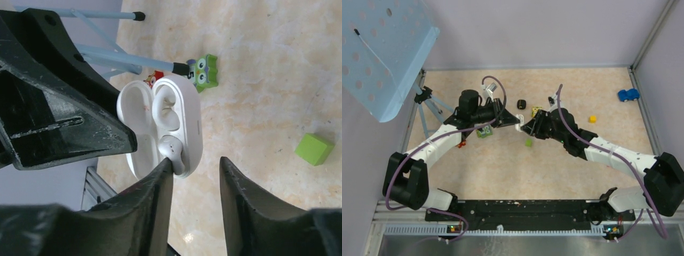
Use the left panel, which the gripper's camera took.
Given the small white earbud at (x=167, y=145) and the green cube at (x=314, y=149), return the one closer to the camera. Tell me briefly.
Answer: Looks like the small white earbud.
Could you tell me the width of the green cube at (x=314, y=149) (centimeters)? No need to be exact. Tell me briefly.
Answer: Looks like 3 cm.
